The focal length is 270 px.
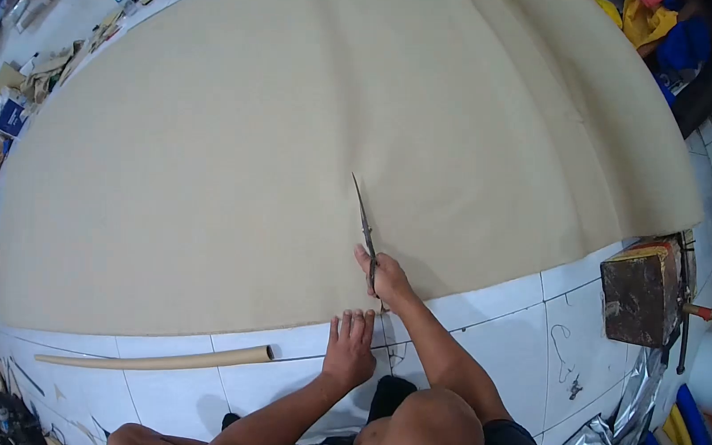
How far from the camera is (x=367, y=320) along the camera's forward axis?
489 millimetres

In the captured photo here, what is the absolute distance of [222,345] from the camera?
1.751ft

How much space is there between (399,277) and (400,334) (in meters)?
0.161

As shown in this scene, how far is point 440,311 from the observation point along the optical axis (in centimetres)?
53.0

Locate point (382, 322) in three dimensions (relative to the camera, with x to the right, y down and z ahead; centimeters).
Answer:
(5.7, 20.5, 53.3)

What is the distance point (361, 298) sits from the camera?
0.522 meters

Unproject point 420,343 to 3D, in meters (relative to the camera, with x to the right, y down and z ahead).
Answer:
(0.102, 0.188, 0.388)

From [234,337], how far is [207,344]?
2.95 inches

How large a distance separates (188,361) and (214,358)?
9.7cm

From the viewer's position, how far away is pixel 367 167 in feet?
1.892

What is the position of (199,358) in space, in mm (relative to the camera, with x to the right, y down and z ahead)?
(-380, 326, 522)

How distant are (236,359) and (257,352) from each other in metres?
0.067

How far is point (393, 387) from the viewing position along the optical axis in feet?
1.654

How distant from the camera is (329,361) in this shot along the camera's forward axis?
43.0cm

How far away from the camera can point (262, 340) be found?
20.91 inches

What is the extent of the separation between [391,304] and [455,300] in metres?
0.196

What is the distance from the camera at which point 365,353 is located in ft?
1.480
